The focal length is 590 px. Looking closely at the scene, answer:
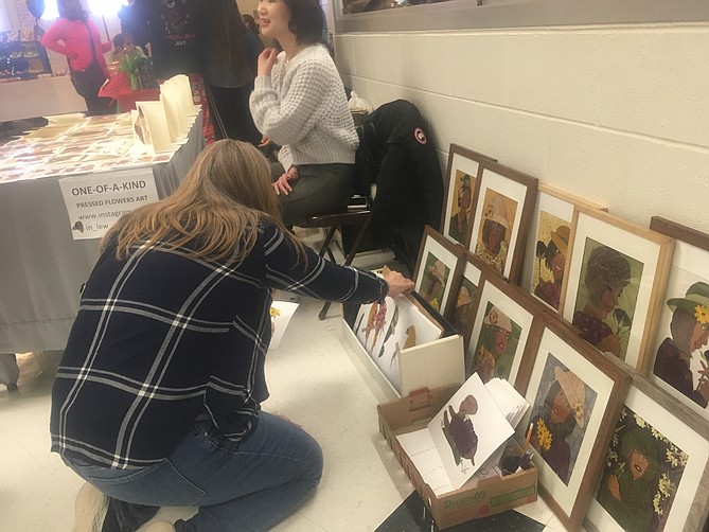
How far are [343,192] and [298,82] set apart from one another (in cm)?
49

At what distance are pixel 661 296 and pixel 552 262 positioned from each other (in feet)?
1.26

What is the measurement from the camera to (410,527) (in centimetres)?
145

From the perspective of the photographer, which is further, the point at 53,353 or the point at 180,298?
the point at 53,353

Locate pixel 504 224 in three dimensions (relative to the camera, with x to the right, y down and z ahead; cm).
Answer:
(46, -13, 179)

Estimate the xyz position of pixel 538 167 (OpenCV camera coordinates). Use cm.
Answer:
(52, -28, 165)

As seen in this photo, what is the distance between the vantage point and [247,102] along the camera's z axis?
365 cm

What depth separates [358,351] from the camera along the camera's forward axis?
85.0 inches

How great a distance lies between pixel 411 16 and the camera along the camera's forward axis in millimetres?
2334

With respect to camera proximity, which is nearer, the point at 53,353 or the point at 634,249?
the point at 634,249

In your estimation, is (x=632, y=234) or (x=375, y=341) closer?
(x=632, y=234)

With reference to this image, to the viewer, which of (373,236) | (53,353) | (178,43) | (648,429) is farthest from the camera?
(178,43)

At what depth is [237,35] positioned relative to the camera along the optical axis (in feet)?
11.5

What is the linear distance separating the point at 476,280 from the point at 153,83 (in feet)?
6.87

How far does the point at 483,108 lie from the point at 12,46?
3189 millimetres

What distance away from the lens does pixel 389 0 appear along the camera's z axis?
2746 mm

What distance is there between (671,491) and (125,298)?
3.87 ft

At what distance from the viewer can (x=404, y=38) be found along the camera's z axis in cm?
243

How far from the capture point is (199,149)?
2.90m

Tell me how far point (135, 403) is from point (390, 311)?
97 centimetres

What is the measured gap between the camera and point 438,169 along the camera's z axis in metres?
2.28

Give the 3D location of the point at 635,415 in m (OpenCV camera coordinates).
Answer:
(0.60, 0.32, 1.27)

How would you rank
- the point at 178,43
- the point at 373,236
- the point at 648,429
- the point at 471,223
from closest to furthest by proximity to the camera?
the point at 648,429 < the point at 471,223 < the point at 373,236 < the point at 178,43
